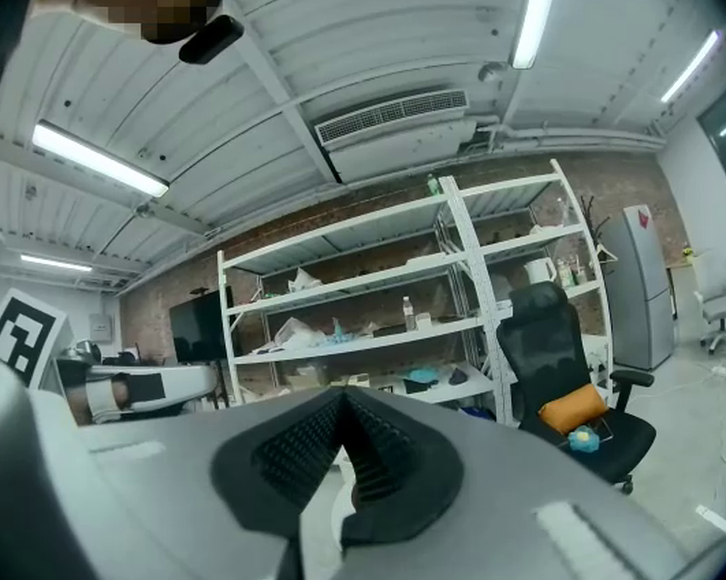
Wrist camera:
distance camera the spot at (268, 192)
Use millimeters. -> The spot at (268, 192) lies at roughly 2170 mm from the camera.
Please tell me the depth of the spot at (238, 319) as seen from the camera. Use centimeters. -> Measured from the camera, the spot at (238, 319) is 166.1 cm away.
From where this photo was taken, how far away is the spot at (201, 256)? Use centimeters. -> The camera sees the spot at (201, 256) at a depth of 242.1 cm.
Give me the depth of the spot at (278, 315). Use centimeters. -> From the lens, the spot at (278, 315) is about 206.9 cm away.
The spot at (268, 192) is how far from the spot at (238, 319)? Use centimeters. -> The direct distance between the spot at (238, 319) and the spot at (268, 192) works out to 153.9 cm.
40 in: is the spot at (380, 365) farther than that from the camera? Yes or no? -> Yes.
